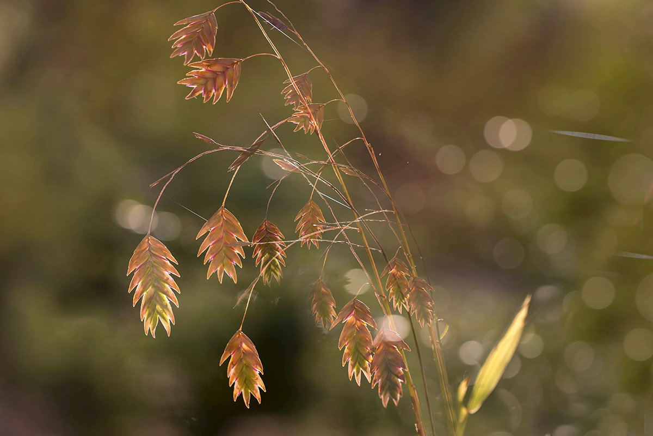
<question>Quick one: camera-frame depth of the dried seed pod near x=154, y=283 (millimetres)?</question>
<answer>145</answer>
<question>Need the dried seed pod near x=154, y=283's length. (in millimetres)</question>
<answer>31</answer>
